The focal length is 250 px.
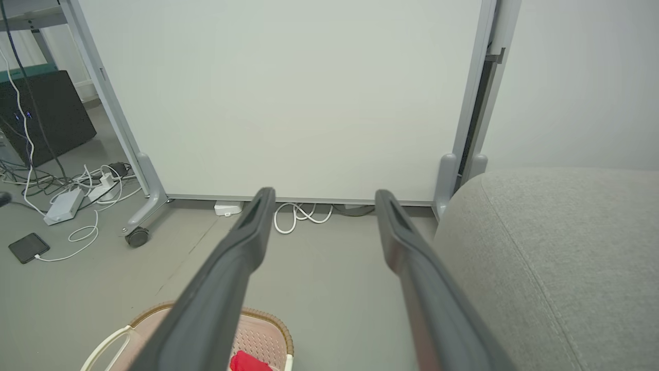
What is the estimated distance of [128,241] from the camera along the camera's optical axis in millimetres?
766

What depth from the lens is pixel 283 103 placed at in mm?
663

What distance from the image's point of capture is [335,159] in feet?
2.406

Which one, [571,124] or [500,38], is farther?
[571,124]

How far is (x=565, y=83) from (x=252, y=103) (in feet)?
2.492

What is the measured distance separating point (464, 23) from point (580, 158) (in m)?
0.481

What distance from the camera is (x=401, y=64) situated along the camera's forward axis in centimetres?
57.7

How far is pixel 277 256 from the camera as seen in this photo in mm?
722

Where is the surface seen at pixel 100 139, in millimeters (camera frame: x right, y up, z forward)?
(-1631, 318, 1752)

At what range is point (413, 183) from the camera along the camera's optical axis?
74.3 centimetres

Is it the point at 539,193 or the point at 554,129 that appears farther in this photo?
the point at 554,129

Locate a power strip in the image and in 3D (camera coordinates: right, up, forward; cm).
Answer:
(64, 204), at (-107.9, -8.4, 98.4)

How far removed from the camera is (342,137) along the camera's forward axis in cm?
69.3

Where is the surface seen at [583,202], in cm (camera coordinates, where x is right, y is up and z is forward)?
(31.8, -2.3, 29.3)

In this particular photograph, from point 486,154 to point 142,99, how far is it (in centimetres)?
97.9

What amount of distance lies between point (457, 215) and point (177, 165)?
0.825 m

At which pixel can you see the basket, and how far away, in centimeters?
(258, 330), 43.0 centimeters

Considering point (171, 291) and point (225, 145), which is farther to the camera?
point (225, 145)

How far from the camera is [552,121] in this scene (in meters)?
0.593
